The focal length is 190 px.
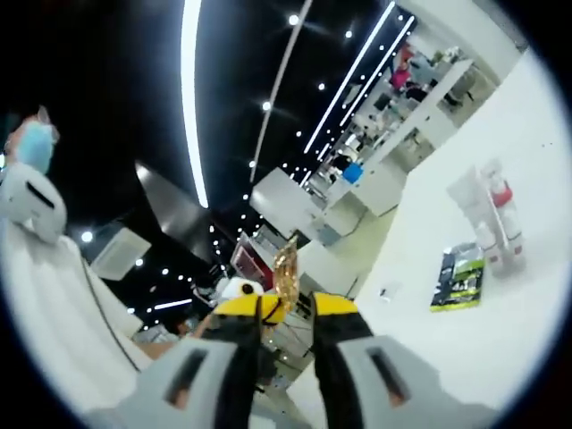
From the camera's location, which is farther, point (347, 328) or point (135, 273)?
point (135, 273)

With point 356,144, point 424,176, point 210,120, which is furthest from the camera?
point 356,144

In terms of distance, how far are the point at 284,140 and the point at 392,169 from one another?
2.917 meters

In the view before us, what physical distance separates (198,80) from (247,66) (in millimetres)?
724

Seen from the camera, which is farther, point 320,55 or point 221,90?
point 320,55

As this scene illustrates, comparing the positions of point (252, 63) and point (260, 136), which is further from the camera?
point (260, 136)

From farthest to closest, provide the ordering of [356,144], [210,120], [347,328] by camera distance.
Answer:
[356,144]
[210,120]
[347,328]

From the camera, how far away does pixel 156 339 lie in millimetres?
3415

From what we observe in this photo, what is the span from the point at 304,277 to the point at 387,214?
68.89 inches

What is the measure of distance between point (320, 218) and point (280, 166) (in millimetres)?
1967

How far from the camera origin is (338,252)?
11.487 ft

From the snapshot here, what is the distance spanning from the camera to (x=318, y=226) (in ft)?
14.110

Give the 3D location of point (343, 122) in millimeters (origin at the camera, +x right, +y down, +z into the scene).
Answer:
(1665, -2666, 4915)

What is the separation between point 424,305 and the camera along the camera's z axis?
269 millimetres

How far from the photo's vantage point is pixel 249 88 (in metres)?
2.308

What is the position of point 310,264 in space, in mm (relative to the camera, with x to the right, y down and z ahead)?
(253, 559, 1979)

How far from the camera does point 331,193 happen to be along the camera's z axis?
357.3 centimetres

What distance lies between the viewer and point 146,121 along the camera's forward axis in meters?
1.424

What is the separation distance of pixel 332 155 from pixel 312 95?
1817 mm

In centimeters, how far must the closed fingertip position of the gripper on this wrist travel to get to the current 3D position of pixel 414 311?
33.1

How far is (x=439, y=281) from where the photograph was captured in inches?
10.80

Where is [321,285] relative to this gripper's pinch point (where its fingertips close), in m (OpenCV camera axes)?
(0.361, 0.743, 1.797)

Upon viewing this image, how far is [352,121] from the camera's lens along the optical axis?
4.838 metres

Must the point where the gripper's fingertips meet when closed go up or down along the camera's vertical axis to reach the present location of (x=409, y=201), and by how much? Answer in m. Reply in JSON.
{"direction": "up", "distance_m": 0.105}

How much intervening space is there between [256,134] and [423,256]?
358.4 cm

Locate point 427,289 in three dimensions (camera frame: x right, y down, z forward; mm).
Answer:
(301, 164, 293)

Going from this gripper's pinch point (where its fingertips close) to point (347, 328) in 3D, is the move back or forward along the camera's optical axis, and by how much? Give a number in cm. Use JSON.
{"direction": "back", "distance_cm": 5.7}
